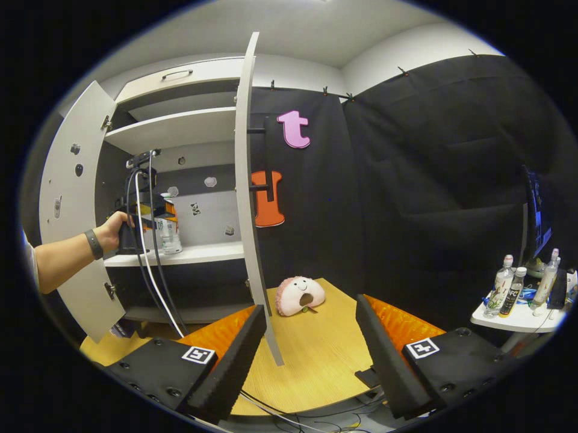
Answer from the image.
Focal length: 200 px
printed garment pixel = Not in the image.
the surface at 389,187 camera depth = 93.5 cm.
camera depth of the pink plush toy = 72.5 cm.
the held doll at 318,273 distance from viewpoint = Not found.
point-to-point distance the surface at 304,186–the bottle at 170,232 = 71.7 cm.
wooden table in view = Yes.
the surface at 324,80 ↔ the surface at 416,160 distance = 109.1 cm.
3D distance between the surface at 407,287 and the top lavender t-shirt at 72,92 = No top lavender t-shirt in view.
